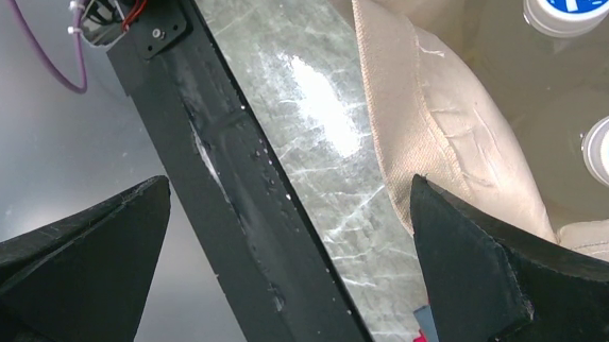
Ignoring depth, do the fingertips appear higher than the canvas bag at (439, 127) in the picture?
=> nope
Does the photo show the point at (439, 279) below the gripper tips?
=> yep
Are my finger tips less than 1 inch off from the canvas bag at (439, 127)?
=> nope
